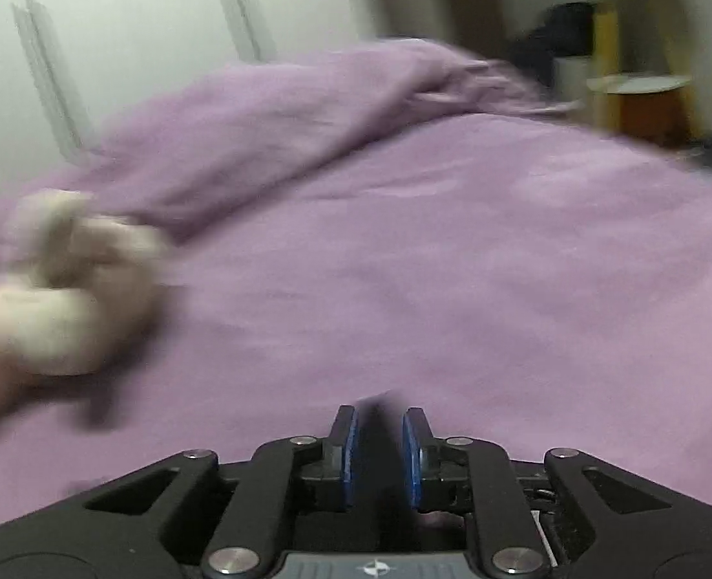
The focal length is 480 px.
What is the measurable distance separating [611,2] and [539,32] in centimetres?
40.8

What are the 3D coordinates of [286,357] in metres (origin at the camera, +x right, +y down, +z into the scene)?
(-0.044, 0.043, 0.302)

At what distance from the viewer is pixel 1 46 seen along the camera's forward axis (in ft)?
4.38

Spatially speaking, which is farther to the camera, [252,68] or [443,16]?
[443,16]

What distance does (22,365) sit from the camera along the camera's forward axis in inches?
13.78

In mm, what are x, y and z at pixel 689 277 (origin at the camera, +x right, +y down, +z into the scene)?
(192, -9, 231)

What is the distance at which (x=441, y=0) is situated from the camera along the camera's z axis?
117.64 inches

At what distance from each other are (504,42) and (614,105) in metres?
1.37

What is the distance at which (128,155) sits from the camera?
2.055ft

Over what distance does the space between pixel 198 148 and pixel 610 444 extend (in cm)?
59.9

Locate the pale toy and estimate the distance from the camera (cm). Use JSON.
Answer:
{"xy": [66, 289], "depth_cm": 31.6}

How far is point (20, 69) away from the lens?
55.39 inches

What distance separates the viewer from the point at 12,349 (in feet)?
1.09

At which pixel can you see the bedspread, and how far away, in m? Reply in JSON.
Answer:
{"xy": [499, 289], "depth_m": 0.280}

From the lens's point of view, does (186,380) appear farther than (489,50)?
No

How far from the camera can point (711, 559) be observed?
45 mm

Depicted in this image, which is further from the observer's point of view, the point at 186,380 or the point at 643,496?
the point at 186,380

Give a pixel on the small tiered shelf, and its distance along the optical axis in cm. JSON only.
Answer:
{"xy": [607, 41], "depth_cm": 138.0}

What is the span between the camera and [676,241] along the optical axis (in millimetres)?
262

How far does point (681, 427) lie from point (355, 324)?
200 mm
